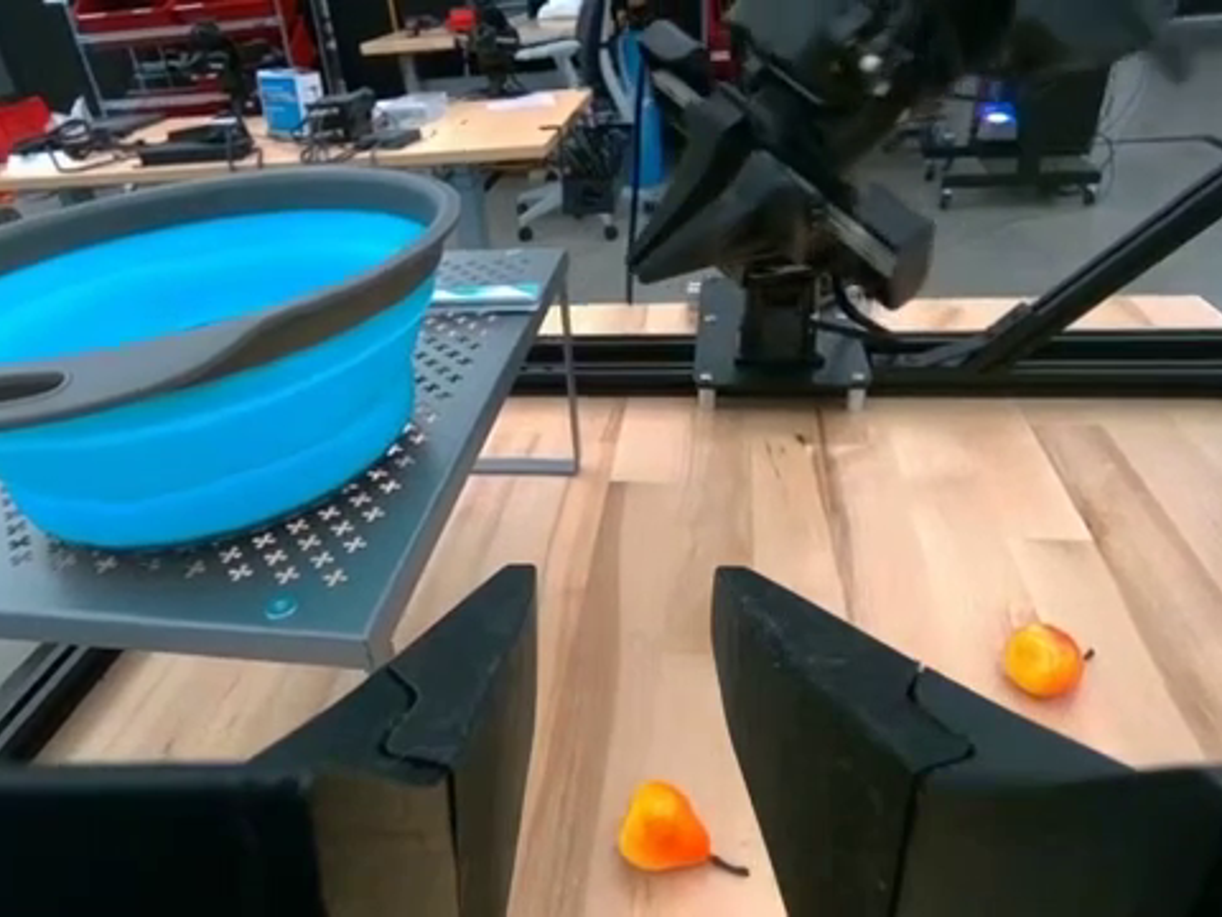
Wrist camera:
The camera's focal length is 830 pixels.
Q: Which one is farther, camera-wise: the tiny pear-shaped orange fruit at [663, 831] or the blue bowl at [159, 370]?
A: The tiny pear-shaped orange fruit
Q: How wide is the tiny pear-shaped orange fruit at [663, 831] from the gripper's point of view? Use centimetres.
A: ~3.1 cm
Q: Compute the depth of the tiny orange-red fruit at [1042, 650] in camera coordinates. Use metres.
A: ~0.363 m
